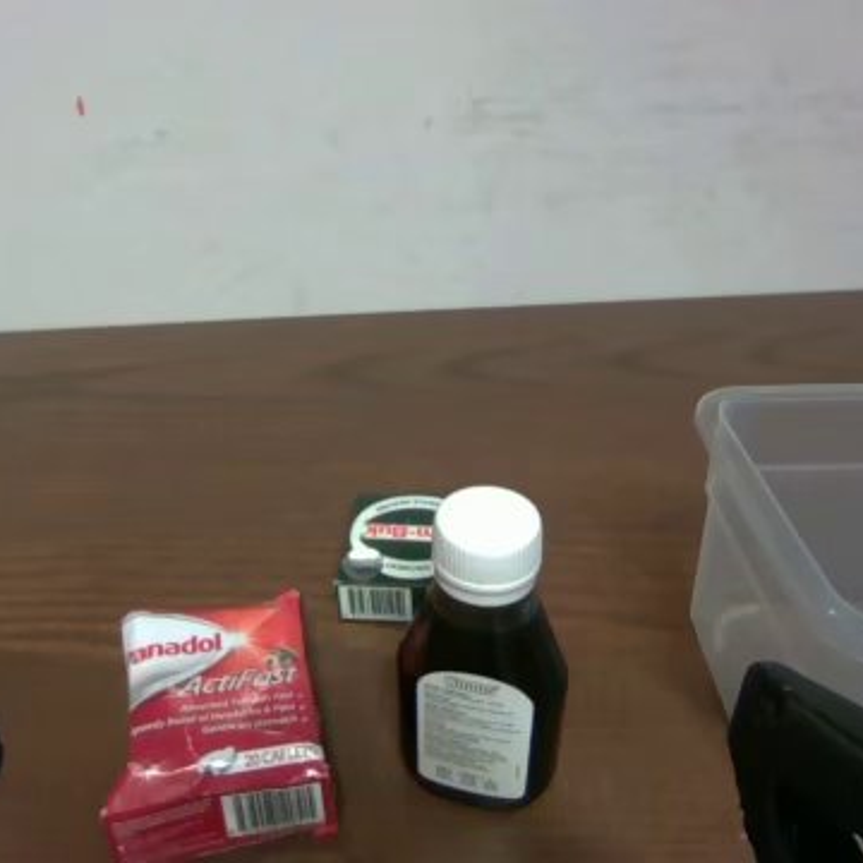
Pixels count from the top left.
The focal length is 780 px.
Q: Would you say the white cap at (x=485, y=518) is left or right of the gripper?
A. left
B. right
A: B.
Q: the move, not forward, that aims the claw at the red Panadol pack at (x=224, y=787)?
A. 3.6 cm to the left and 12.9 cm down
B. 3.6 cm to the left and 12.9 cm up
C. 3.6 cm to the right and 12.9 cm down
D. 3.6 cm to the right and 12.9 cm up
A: A.
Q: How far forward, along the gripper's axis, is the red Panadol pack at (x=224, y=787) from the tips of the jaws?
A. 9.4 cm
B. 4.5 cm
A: A.
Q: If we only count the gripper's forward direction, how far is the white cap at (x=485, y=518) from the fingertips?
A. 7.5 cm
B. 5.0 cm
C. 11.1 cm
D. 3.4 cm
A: C.
